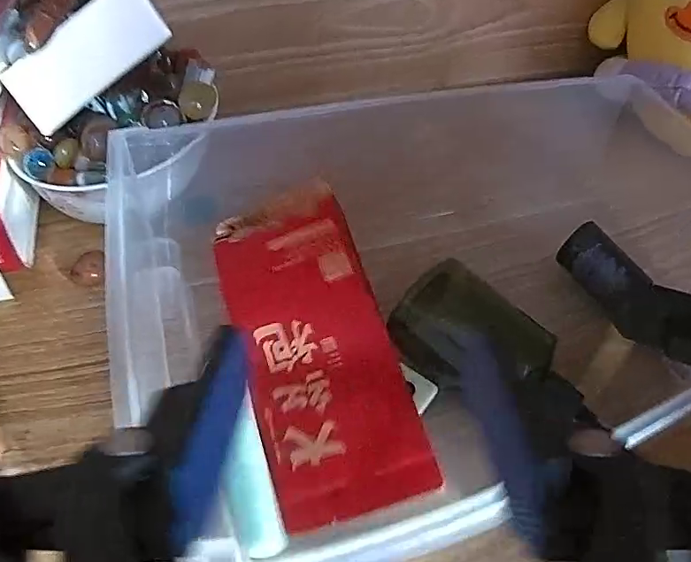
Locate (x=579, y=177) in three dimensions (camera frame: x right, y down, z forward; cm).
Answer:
(13.3, -5.6, 28.4)

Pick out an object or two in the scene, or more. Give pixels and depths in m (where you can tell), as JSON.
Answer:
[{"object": "clear bin", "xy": [539, 103]}, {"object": "teal tube", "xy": [256, 497]}, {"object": "red packet", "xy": [326, 365], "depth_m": 0.184}]

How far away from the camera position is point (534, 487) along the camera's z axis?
76 mm

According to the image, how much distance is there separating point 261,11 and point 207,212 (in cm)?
12.9

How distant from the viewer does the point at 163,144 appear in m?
0.195

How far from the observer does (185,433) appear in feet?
0.292

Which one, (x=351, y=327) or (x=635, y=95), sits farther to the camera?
(x=635, y=95)

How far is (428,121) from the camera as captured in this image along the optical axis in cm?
22.4

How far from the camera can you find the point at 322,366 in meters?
0.184

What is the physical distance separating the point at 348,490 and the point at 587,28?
370 mm

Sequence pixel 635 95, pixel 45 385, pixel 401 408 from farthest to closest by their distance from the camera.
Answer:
pixel 635 95, pixel 45 385, pixel 401 408

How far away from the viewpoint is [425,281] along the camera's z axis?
20.0 centimetres

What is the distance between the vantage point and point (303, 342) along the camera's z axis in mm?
190

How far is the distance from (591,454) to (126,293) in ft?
0.400

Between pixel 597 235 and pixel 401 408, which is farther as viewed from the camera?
pixel 597 235

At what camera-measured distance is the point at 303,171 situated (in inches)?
8.86

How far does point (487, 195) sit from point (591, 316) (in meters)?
0.082

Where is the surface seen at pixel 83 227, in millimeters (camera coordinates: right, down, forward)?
(-134, -24, 256)
